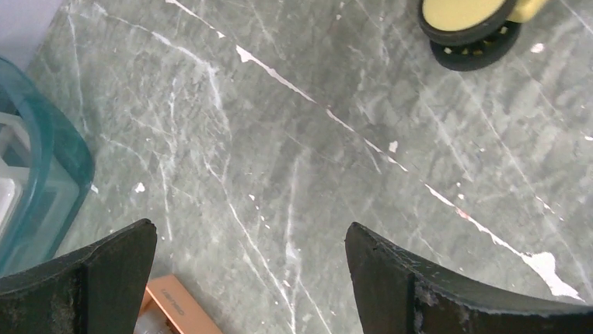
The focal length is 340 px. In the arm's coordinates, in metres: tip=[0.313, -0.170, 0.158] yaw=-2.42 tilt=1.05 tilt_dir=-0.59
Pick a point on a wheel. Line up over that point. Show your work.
Wheel: at (465, 58)
Spot straight below the gripper: (326, 224)
Error right in the picture: about 0.105 m
Error up in the picture: about 0.115 m
Picture right, in the arm's axes = (cos(yaw), sin(yaw)) = (cos(-2.42), sin(-2.42)) = (-0.751, -0.661)
Picture up, in the arm's axes = (-sin(yaw), cos(yaw)) = (0.661, -0.751)
Move = error right * picture right + error up * picture up = 0.105 * (-0.751, -0.661) + 0.115 * (0.661, -0.751) = (-0.003, -0.156) m
Goal = tip + move = (0.313, -0.170) + (-0.003, -0.156) = (0.310, -0.326) m
Distance to move = sqrt((-0.003)^2 + (-0.156)^2) = 0.156 m
Lined up to begin with (within 0.02 m)? 0.156 >= 0.02, so no
